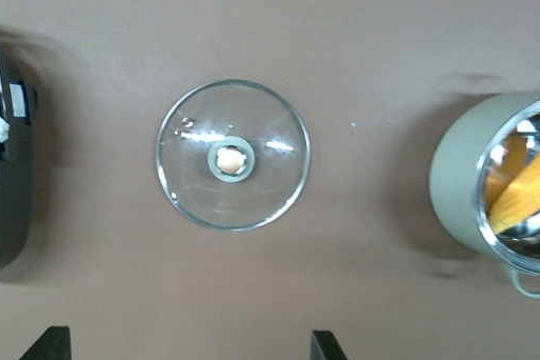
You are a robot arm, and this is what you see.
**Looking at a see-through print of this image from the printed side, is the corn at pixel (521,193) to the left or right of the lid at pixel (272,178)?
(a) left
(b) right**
(b) right

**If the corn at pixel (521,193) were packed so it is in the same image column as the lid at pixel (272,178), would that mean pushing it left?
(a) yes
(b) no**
(a) yes

